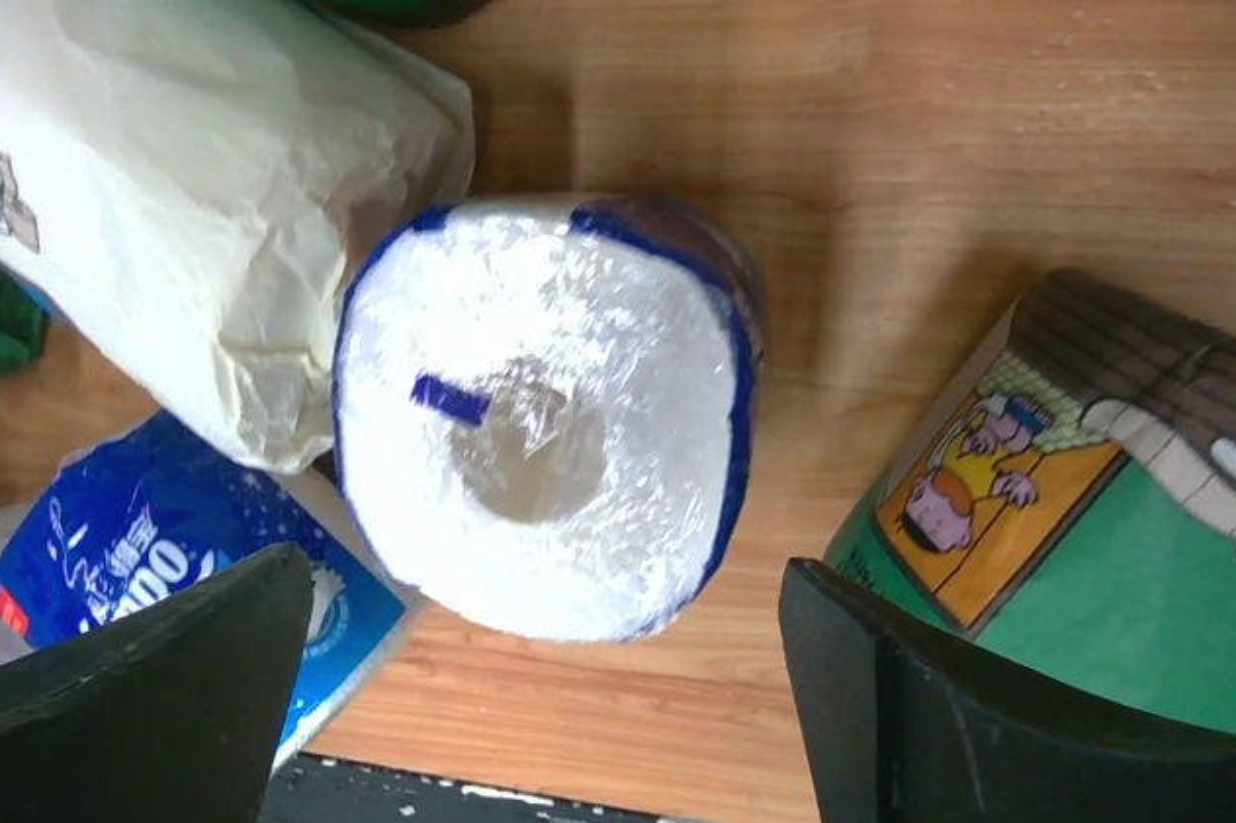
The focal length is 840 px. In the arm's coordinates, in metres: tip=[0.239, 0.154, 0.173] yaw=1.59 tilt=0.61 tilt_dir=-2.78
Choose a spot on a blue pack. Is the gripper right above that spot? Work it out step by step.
Blue pack: at (153, 513)
Where the gripper would land: (600, 479)
Gap right in the picture ~ -0.145 m
Gap up in the picture ~ -0.027 m
Picture right, in the arm's axes = (cos(yaw), sin(yaw)) = (cos(1.59), sin(1.59)) = (-0.019, 1.000)
Picture up, in the arm's axes = (-sin(yaw), cos(yaw)) = (-1.000, -0.019)
Move = gap right * picture right + gap up * picture up = -0.145 * (-0.019, 1.000) + (-0.027) * (-1.000, -0.019) = (0.030, -0.144) m
New position = tip + move = (0.239, 0.154) + (0.030, -0.144) = (0.269, 0.010) m
Length of the move = sqrt(0.030**2 + (-0.144)**2) = 0.147 m
Lined up (within 0.02 m)? 0.147 >= 0.02, so no
